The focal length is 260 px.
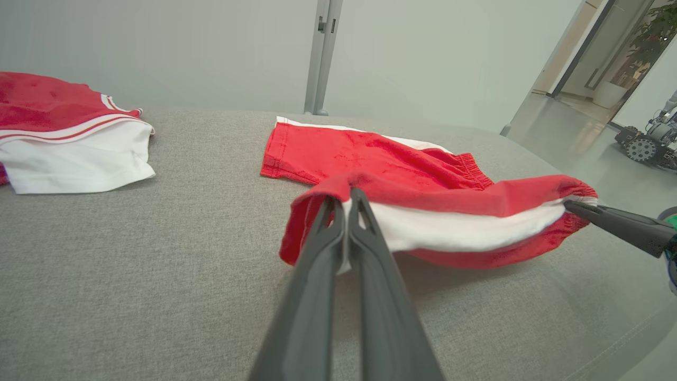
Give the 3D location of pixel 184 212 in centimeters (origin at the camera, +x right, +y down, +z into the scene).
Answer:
(-13.5, 2.6, 22.8)

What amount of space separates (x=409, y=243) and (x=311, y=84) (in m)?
0.704

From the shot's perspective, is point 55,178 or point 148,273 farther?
point 55,178

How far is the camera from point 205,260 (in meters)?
0.200

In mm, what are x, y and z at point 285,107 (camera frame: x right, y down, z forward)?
(-152, -223, 755)

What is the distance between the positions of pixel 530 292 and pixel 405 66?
74.4cm

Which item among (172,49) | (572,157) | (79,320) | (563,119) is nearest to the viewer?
(79,320)

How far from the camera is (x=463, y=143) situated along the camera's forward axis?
515 millimetres

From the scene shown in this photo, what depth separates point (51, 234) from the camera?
18.6cm

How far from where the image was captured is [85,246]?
18.6 cm

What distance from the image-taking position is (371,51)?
754 mm

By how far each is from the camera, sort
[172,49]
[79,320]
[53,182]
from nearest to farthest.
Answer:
[79,320] < [53,182] < [172,49]

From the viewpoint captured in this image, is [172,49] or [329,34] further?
[329,34]

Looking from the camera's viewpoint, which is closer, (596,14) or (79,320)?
(79,320)

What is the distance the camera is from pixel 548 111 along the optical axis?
9.504 ft

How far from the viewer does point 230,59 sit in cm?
63.4

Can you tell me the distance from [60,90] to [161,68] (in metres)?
0.315

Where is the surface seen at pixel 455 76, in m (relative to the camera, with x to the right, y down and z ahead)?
(0.418, -0.379, 0.910)

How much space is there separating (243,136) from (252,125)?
0.149 feet

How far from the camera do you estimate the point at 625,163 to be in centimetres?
217.5

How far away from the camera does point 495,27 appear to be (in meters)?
0.838

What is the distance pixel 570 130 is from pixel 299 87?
3056 millimetres

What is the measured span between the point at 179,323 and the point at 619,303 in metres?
0.448
